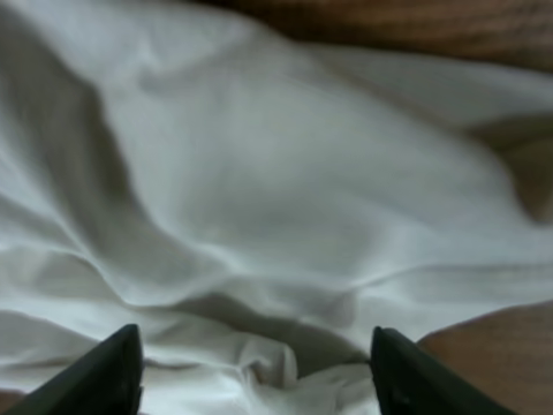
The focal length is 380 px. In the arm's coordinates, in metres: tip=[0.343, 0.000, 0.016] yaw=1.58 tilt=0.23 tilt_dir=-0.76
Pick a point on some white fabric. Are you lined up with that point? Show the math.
White fabric: at (184, 176)
Where the gripper would land: (278, 273)
Gap right in the image ≈ -0.027 m
Gap up in the image ≈ 0.030 m
Image right, in the arm's axes = (cos(yaw), sin(yaw)) = (cos(1.58), sin(1.58)) = (-0.009, 1.000)
Image up, in the arm's axes = (-sin(yaw), cos(yaw)) = (-1.000, -0.009)
Move = gap right · image right + gap up · image up = -0.027 · (-0.009, 1.000) + 0.030 · (-1.000, -0.009) = (-0.030, -0.027) m
Goal = tip + move = (0.343, 0.000) + (-0.030, -0.027) = (0.313, -0.027) m
Distance to move = √((-0.030)² + (-0.027)²) = 0.040 m
Lined up (within 0.02 m)? 0.040 ≥ 0.02, so no
